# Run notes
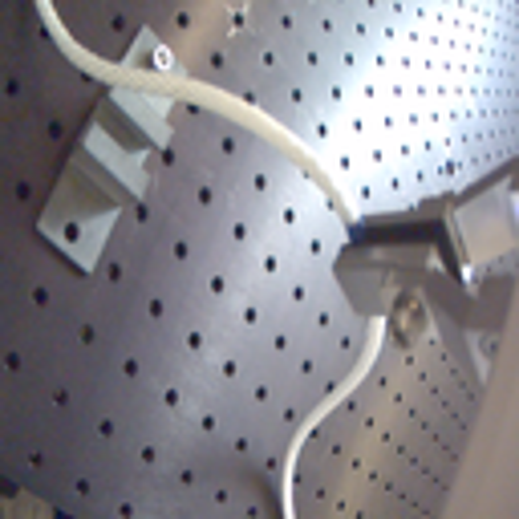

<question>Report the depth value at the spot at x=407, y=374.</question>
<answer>32.3 centimeters</answer>
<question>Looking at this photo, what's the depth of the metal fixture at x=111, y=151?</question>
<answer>15.6 centimeters</answer>
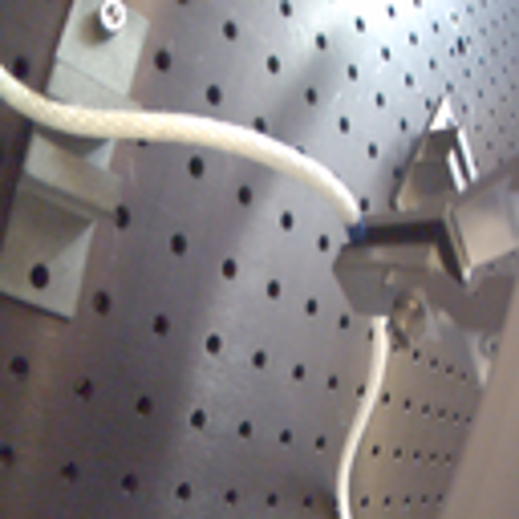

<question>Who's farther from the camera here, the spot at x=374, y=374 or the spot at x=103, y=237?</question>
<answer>The spot at x=374, y=374</answer>
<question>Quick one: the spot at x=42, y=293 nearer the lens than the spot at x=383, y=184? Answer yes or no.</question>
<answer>Yes</answer>
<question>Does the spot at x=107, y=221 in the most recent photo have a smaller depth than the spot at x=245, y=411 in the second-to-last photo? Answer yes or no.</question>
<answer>Yes</answer>
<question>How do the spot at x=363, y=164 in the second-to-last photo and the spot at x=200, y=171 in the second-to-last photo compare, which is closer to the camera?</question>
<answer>The spot at x=200, y=171 in the second-to-last photo</answer>
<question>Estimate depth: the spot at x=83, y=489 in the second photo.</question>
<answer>14.2 centimeters</answer>
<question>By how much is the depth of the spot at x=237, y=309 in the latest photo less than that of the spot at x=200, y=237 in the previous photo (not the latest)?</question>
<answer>3.1 centimeters</answer>
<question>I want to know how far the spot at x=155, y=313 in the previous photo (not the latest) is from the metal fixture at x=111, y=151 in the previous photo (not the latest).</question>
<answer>7.1 centimeters</answer>
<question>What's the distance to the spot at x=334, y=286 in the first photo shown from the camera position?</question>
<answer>27.0 centimeters</answer>
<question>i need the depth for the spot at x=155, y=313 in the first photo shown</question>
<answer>20.5 centimeters</answer>
